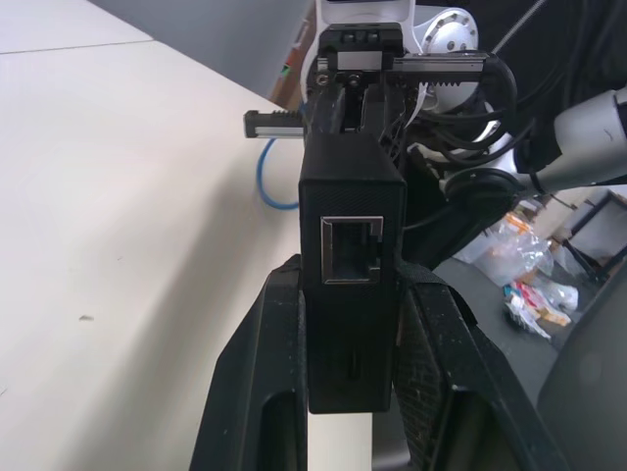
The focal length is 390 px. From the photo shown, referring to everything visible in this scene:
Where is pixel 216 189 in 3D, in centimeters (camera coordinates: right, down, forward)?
(-9.3, -4.5, 37.0)

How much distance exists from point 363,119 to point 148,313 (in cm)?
17.3

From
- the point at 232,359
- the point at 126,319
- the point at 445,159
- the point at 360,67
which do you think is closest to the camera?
the point at 232,359

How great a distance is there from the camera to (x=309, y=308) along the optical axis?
81 millimetres

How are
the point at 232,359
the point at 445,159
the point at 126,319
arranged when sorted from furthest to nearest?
the point at 445,159 → the point at 126,319 → the point at 232,359

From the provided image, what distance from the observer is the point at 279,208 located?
1.284 feet

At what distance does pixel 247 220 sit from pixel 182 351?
15.5 cm

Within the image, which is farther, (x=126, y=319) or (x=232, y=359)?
(x=126, y=319)

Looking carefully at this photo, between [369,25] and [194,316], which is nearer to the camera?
[369,25]

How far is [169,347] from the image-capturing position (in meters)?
0.220

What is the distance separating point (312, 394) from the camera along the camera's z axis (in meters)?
0.087

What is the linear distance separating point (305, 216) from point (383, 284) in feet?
0.069

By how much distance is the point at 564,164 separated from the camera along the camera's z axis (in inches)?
12.62

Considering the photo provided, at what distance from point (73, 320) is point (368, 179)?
0.201 m

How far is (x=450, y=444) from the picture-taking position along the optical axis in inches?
2.45

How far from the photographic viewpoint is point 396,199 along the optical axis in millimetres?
76

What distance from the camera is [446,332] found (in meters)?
0.066

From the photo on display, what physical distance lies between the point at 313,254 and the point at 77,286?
0.203m

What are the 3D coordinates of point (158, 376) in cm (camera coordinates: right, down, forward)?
(-8.3, 7.4, 20.5)

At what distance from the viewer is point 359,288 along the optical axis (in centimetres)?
7.9

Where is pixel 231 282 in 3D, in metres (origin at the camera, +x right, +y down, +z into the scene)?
(-0.060, 0.033, 0.285)

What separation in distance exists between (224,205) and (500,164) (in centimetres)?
25.3

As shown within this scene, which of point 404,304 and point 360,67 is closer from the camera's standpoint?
point 404,304
